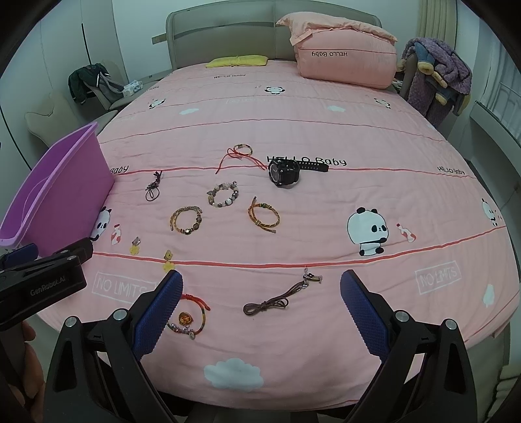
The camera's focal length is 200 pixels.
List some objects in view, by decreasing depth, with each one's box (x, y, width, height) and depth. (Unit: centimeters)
- yellow pillow: [206, 55, 62, 13]; 115.9 cm
- beaded bracelet: [207, 181, 32, 27]; 39.5 cm
- black wristwatch: [268, 157, 61, 29]; 38.1 cm
- black cord: [243, 280, 65, 36]; 26.2 cm
- beaded bracelet: [167, 294, 44, 46]; 25.0 cm

